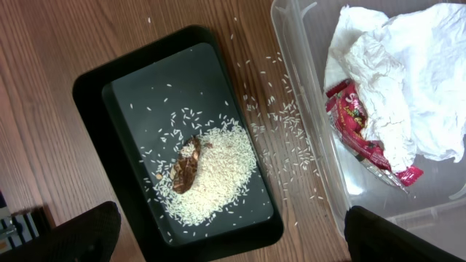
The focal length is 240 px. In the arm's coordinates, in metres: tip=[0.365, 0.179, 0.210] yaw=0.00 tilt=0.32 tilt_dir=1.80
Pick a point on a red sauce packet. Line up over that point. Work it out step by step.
Red sauce packet: at (345, 109)
Going straight down, the gripper lands at: (246, 135)
Offset right in the image: about 0.111 m
Offset up in the image: about 0.036 m
Image right, in the arm's axes = (cos(yaw), sin(yaw)) = (cos(0.00), sin(0.00)) = (1.000, 0.000)
Image up, in the arm's axes = (-sin(yaw), cos(yaw)) = (0.000, 1.000)
Move = offset right * image right + offset up * image up = 0.111 * (1.000, 0.000) + 0.036 * (0.000, 1.000) = (0.111, 0.036) m
New position = tip + move = (0.365, 0.179) + (0.111, 0.036) = (0.476, 0.215) m
Distance to move = sqrt(0.111^2 + 0.036^2) = 0.117 m
Lined up before the move (within 0.02 m)? 0.117 >= 0.02, so no
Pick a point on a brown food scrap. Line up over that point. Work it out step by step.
Brown food scrap: at (185, 167)
Going straight down, the gripper lands at: (246, 135)
Offset right in the image: about -0.074 m
Offset up in the image: about -0.039 m
Image right, in the arm's axes = (cos(yaw), sin(yaw)) = (cos(0.00), sin(0.00)) = (1.000, 0.000)
Image up, in the arm's axes = (-sin(yaw), cos(yaw)) = (0.000, 1.000)
Move = offset right * image right + offset up * image up = -0.074 * (1.000, 0.000) + (-0.039) * (0.000, 1.000) = (-0.074, -0.039) m
New position = tip + move = (0.365, 0.179) + (-0.074, -0.039) = (0.291, 0.140) m
Distance to move = sqrt((-0.074)^2 + (-0.039)^2) = 0.084 m
Lined up before the move (within 0.02 m)? 0.084 >= 0.02, so no
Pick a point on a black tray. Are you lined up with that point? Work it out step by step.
Black tray: at (178, 61)
Going straight down, the gripper lands at: (246, 135)
Offset right in the image: about -0.086 m
Offset up in the image: about 0.092 m
Image right, in the arm's axes = (cos(yaw), sin(yaw)) = (cos(0.00), sin(0.00)) = (1.000, 0.000)
Image up, in the arm's axes = (-sin(yaw), cos(yaw)) = (0.000, 1.000)
Move = offset right * image right + offset up * image up = -0.086 * (1.000, 0.000) + 0.092 * (0.000, 1.000) = (-0.086, 0.092) m
New position = tip + move = (0.365, 0.179) + (-0.086, 0.092) = (0.279, 0.271) m
Distance to move = sqrt((-0.086)^2 + 0.092^2) = 0.126 m
Lined up (within 0.02 m)? 0.126 >= 0.02, so no
